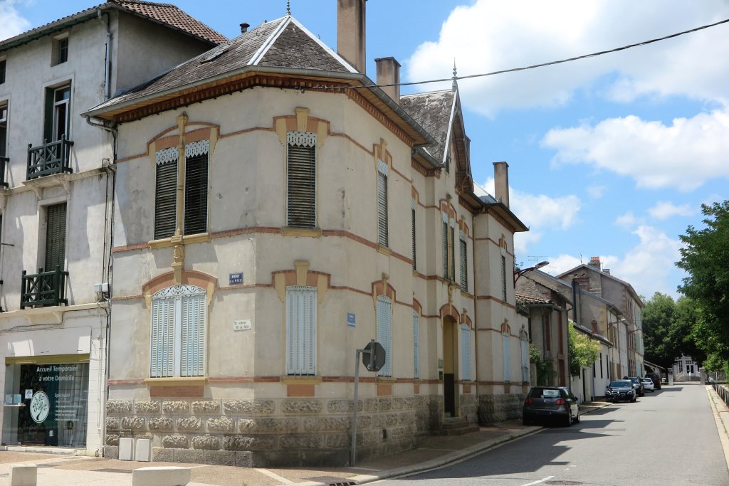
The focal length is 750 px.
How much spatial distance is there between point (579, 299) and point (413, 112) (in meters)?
43.1

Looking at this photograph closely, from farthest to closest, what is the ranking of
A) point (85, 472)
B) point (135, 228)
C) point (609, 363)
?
point (609, 363) → point (135, 228) → point (85, 472)

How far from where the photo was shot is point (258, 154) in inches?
651

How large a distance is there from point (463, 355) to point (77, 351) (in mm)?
13790

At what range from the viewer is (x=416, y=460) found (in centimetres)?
1725

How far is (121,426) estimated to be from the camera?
17.5 metres

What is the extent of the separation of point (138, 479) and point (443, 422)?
541 inches

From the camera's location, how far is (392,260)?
19.9 m

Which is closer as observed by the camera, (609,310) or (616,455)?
(616,455)

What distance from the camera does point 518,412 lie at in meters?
33.3

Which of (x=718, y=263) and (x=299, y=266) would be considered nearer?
(x=299, y=266)

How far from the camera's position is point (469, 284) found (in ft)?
96.0

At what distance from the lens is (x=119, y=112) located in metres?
18.7

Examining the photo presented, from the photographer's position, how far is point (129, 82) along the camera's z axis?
1989 cm

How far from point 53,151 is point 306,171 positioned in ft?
26.2

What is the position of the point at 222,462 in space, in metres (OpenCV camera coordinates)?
(-2.97, 4.58, 15.72)

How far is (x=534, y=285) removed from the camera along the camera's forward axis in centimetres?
4666

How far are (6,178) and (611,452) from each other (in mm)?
18196

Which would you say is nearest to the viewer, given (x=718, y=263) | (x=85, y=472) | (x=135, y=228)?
(x=85, y=472)

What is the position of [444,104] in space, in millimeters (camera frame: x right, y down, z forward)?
(2905, -5036, 27297)

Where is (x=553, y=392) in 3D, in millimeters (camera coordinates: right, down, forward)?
(7434, 5880, 29594)

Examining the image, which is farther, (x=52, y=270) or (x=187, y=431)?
(x=52, y=270)

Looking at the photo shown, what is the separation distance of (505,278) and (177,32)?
717 inches
